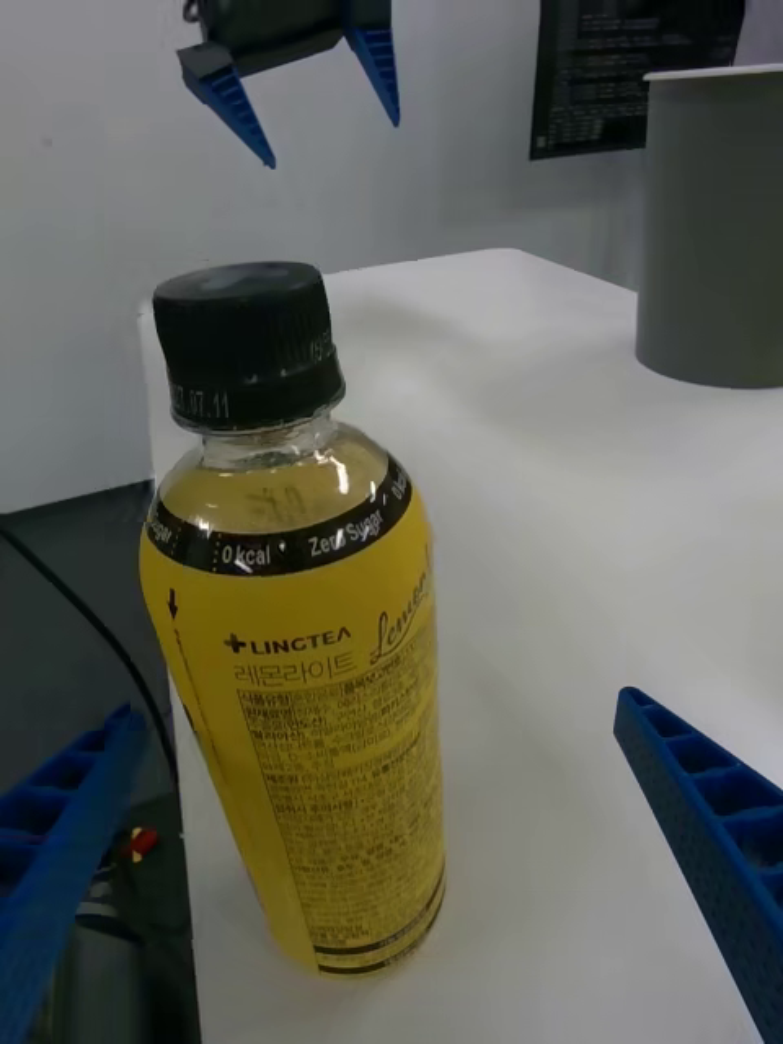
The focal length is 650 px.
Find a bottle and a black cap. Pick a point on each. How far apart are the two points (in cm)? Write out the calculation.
Bottle: pixel (289, 584), depth ≈ 11.2 cm
Black cap: pixel (268, 343), depth ≈ 10.2 cm
Offset across the image ≈ 3.9 cm
Depth offset = 11.2 - 10.2 = 1.0 cm
Distance = √(offset across the image² + depth offset²) = √(3.9² + 1.0²) = 4.0 cm
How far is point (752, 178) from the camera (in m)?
0.451
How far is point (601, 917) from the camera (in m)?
0.206
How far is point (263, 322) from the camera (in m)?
0.100
